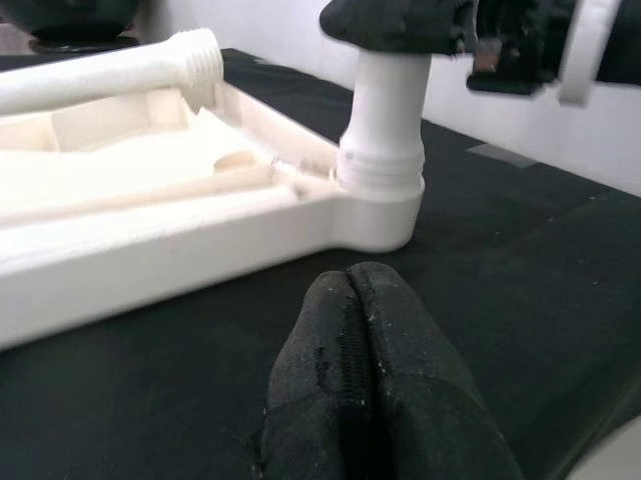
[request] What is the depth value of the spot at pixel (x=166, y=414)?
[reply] approx. 16.5cm
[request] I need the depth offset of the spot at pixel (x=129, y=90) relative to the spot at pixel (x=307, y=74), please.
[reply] approx. -29.4cm
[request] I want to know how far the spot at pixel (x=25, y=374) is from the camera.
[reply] approx. 17.4cm
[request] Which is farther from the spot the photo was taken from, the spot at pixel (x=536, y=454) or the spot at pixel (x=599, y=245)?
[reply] the spot at pixel (x=599, y=245)
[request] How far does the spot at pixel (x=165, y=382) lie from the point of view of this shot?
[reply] approx. 17.6cm
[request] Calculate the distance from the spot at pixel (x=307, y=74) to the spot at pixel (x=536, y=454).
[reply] approx. 64.4cm
